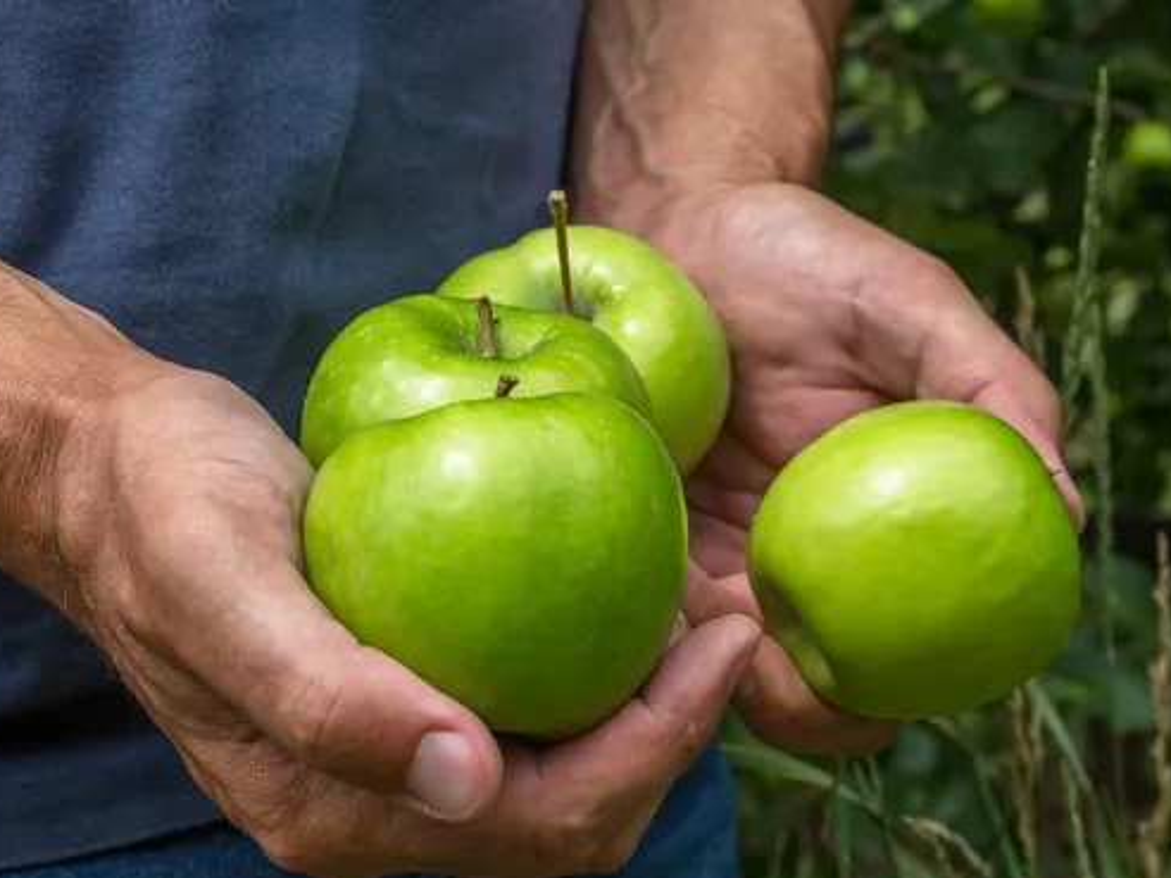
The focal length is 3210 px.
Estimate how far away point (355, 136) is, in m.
0.817
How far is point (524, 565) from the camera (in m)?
0.698
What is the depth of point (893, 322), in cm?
83.6
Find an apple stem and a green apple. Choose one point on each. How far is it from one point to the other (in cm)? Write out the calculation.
Apple stem: at (560, 241), depth ~ 80.4 cm
Green apple: at (508, 550), depth ~ 69.7 cm
Difference across the image ~ 7.5 cm
Depth difference = 80.4 - 69.7 = 10.7 cm
Distance = sqrt(difference across the image**2 + depth difference**2) = sqrt(7.5**2 + 10.7**2) = 13.1 cm
